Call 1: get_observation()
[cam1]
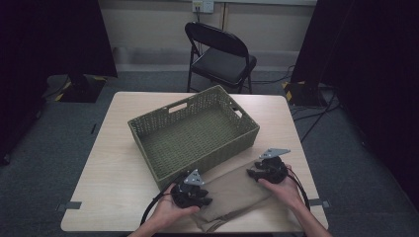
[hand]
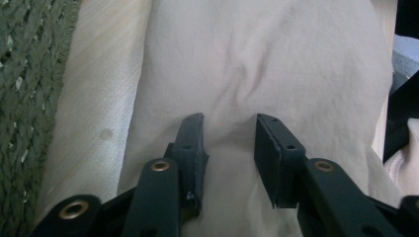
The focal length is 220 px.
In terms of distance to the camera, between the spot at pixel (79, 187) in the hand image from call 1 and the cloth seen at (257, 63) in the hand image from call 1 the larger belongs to the cloth seen at (257, 63) in the hand image from call 1.
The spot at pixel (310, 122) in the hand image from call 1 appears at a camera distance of 12.1 centimeters.
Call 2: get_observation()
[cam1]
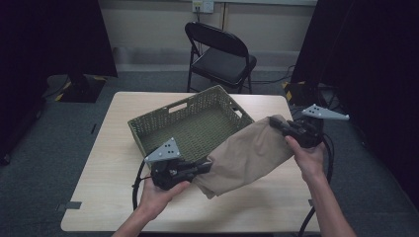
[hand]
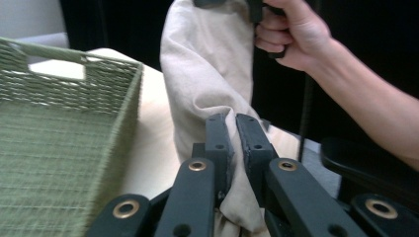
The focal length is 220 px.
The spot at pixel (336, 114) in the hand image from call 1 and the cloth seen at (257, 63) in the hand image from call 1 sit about 5.5 centimeters from each other.
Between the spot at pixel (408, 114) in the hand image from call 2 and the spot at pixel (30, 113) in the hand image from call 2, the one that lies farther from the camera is the spot at pixel (30, 113) in the hand image from call 2.
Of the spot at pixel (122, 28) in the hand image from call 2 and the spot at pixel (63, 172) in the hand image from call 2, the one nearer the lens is the spot at pixel (63, 172) in the hand image from call 2.
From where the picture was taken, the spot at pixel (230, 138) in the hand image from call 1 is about 10.3 centimeters away.
